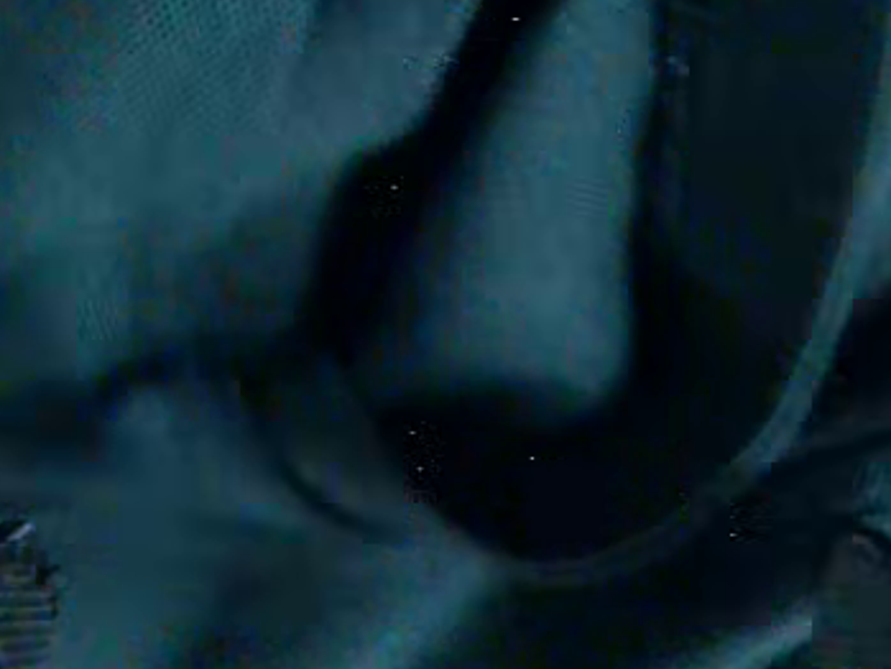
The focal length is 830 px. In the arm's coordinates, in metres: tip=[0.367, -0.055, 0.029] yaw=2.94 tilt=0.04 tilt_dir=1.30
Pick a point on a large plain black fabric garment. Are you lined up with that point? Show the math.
Large plain black fabric garment: pixel (578, 195)
Spot straight below the gripper: (438, 395)
Gap right in the image ≈ 0.019 m
Gap up in the image ≈ 0.033 m
Image right, in the arm's axes = (cos(yaw), sin(yaw)) = (cos(2.94), sin(2.94)) = (-0.980, 0.200)
Image up, in the arm's axes = (-sin(yaw), cos(yaw)) = (-0.200, -0.980)
Move = gap right × image right + gap up × image up = 0.019 × (-0.980, 0.200) + 0.033 × (-0.200, -0.980) = (-0.025, -0.029) m
Goal = tip + move = (0.367, -0.055) + (-0.025, -0.029) = (0.342, -0.084) m
Distance to move = √((-0.025)² + (-0.029)²) = 0.038 m
Lined up (within 0.02 m)? 0.038 ≥ 0.02, so no
